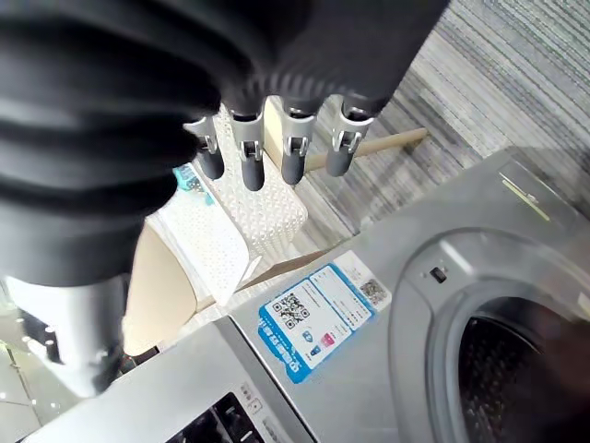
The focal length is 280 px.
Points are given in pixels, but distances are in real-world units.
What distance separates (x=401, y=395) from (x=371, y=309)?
3.09 inches

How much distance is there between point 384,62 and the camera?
71 mm

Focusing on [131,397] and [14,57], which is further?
[131,397]

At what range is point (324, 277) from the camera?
0.288 m

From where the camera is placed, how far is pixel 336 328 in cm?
26.0

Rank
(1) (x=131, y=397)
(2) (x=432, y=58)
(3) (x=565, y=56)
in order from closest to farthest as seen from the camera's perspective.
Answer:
(1) (x=131, y=397) < (3) (x=565, y=56) < (2) (x=432, y=58)

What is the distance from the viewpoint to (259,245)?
40.9 centimetres

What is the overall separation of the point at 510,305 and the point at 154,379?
1.373 ft

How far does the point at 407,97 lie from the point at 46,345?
777 mm

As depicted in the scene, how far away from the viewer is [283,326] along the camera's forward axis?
0.245 m

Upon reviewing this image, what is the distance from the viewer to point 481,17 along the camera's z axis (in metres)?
0.515

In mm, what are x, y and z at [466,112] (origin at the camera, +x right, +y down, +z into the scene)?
(381, -255, 590)

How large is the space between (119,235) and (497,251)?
1.614 feet

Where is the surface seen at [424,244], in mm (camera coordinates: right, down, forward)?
(181, 16, 367)

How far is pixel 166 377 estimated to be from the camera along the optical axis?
195 mm

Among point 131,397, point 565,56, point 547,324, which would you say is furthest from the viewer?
point 565,56

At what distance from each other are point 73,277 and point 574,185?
0.734 meters

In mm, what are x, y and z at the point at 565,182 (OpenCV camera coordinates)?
(520, -93, 513)

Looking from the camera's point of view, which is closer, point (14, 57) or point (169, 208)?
point (14, 57)

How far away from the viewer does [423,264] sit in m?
0.349

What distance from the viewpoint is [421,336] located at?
0.974 ft
